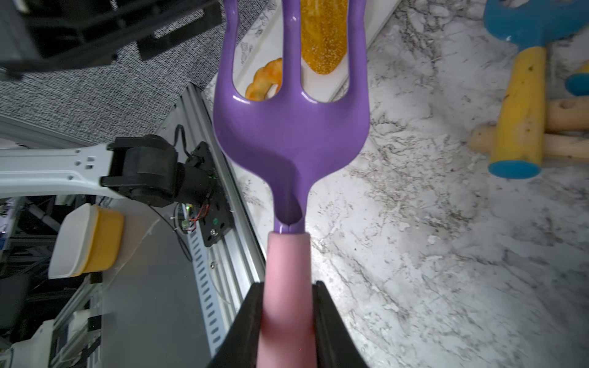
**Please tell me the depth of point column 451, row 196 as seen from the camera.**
19.7 cm.

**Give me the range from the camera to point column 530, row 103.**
15.0 cm, roughly.

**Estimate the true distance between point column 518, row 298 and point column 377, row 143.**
Just about 16.9 cm.

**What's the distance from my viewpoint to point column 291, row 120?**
That's 9.3 cm.

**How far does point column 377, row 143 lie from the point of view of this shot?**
Roughly 24.8 cm.

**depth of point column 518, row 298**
Roughly 16.0 cm from the viewpoint.

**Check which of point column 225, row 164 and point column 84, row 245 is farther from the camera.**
The farther one is point column 84, row 245.

